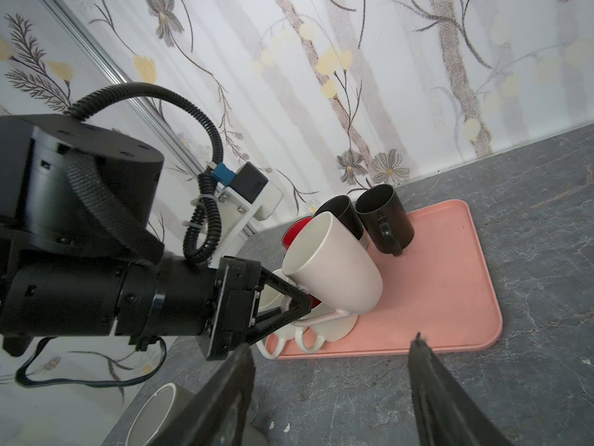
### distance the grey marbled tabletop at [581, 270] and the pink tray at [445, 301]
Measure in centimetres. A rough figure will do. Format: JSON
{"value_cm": 15}

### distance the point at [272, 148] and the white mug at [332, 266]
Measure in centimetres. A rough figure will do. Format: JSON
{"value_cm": 59}

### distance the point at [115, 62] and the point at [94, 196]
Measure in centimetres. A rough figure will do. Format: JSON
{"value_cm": 87}

